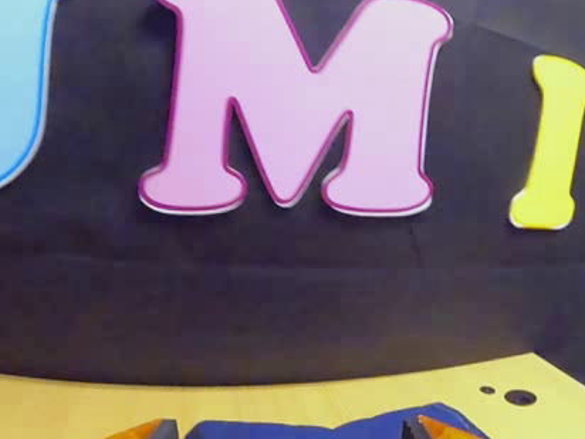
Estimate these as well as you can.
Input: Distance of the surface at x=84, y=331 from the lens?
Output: Approx. 57.0cm.
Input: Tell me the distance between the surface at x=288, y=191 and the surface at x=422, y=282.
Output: Approx. 27.8cm.
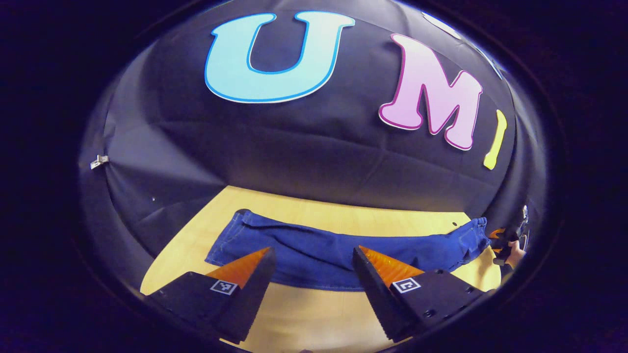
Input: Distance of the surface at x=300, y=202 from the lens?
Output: Approx. 52.6cm.
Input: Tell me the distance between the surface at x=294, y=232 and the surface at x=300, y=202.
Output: Approx. 18.5cm.
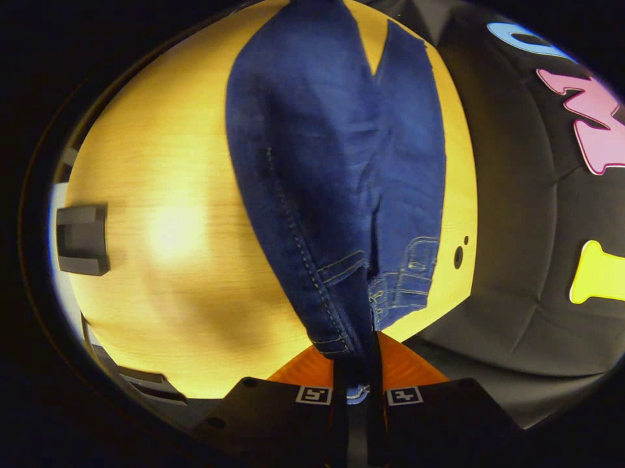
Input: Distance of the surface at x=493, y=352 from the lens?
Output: Approx. 32.0cm.
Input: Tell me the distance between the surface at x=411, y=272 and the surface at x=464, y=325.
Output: Approx. 43.4cm.
